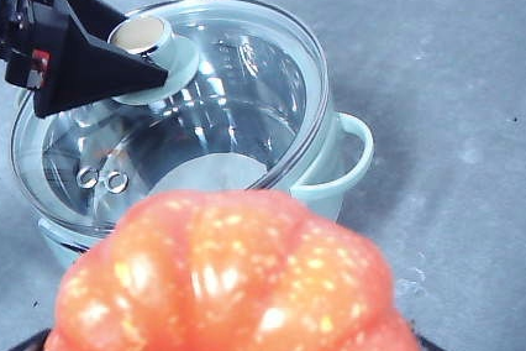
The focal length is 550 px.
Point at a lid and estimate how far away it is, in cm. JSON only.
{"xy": [236, 114], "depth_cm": 49.9}
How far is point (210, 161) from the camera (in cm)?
51.9
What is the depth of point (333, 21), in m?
0.635
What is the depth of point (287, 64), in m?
0.430
